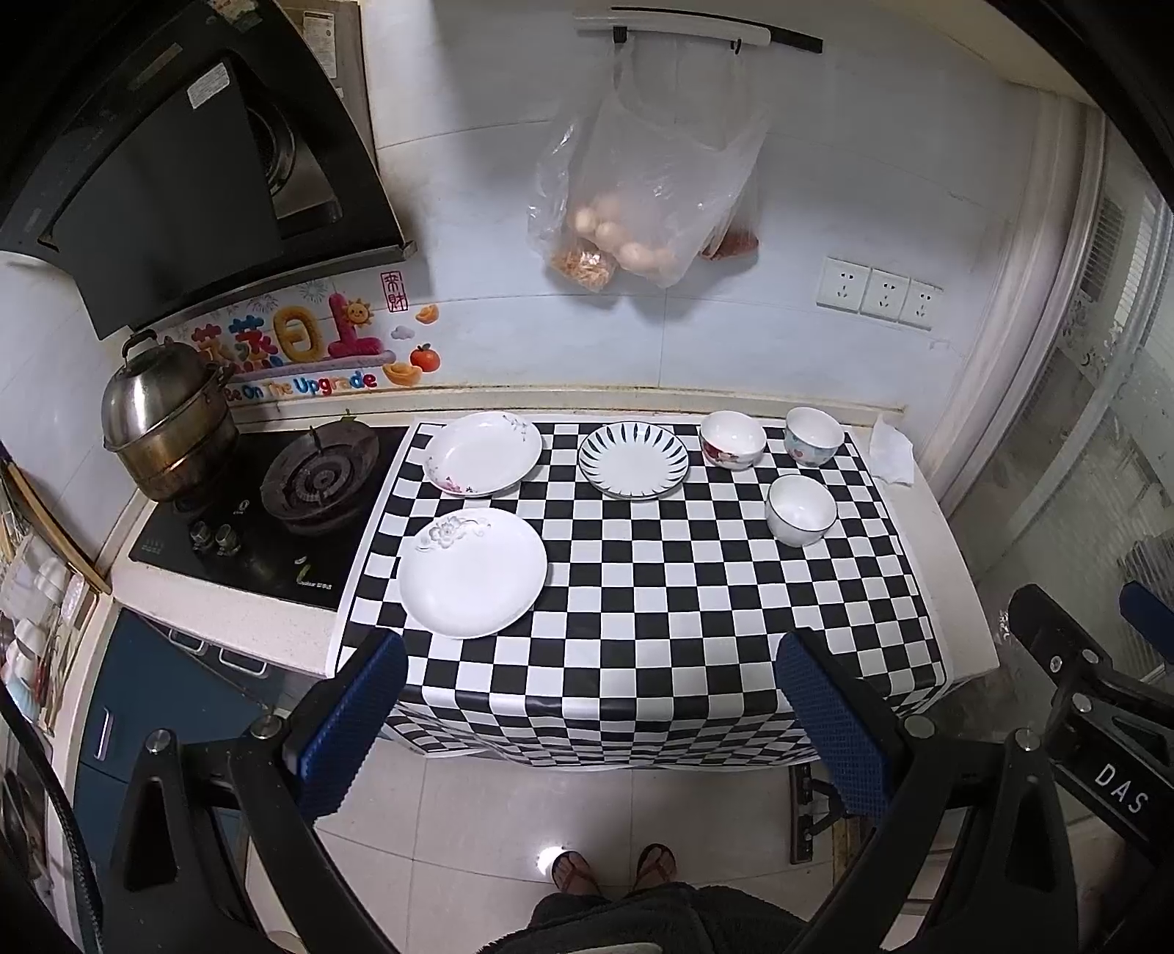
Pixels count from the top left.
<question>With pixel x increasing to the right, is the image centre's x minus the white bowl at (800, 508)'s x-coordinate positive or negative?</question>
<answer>Negative</answer>
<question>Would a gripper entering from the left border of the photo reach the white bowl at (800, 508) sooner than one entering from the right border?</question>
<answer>No</answer>
